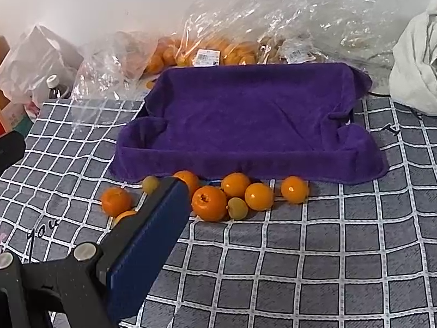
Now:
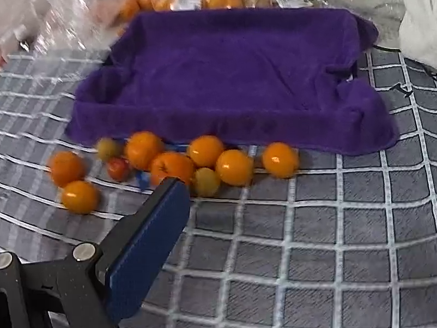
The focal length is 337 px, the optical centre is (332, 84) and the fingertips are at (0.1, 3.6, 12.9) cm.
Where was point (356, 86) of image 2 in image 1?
[353, 129]
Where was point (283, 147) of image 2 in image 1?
[296, 179]
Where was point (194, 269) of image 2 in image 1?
[230, 274]
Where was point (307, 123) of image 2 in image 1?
[314, 160]
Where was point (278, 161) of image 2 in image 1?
[293, 191]
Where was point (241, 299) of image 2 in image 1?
[267, 294]
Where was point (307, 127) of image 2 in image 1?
[314, 163]
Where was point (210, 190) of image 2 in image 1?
[240, 215]
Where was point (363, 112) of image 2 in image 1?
[357, 151]
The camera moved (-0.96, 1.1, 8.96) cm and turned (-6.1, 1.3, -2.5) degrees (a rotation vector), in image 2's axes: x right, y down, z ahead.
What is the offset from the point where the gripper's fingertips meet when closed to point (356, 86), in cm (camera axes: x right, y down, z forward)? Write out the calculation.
In image 1: (353, 129)
Lens distortion: small
Without the rotation = (353, 129) rotated by (6.1, -1.3, 2.5) degrees = (344, 94)
Disparity in x = 344 − 356 = -12 px
Pixels from centre = 344 − 332 = 12 px
Depth = (focal length × move right − pixels from centre × move ahead) ÷ disparity = (337 × (-0.96) − 12 × 8.96) ÷ (-12) = (-323.52 − 107.52) ÷ (-12) = -431.04 ÷ (-12) = 35.9 cm
Right of the camera = (x − centre x) × depth ÷ focal length = (356 − 332) × 35.9 ÷ 337 = 2.6 cm
Down from the camera = (y − centre y) × depth ÷ focal length = (86 − 84) × 35.9 ÷ 337 = 0.2 cm
Offset = (right, down, depth) − fingertips = (2.6, 0.2, 35.9) − (0.1, 3.6, 12.9) = (2.5, -3.4, 23.0) cm
Between the fingers? no
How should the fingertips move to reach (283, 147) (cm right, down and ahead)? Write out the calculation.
In image 1: (296, 179)
Lens distortion: small
Without the rotation = (296, 179) rotated by (6.1, -1.3, 2.5) degrees = (286, 140)
Disparity in y = 140 − 147 = -7 px, too small to triangulate
Depth by eye ≈ 30.0 cm
Right of the camera ≈ -4.5 cm
Down from the camera ≈ 5.7 cm
Offset = (right, down, depth) − fingertips = (-4.5, 5.7, 30.0) − (0.1, 3.6, 12.9) = (-4.6, 2.1, 17.1) cm
Between the fingers? no
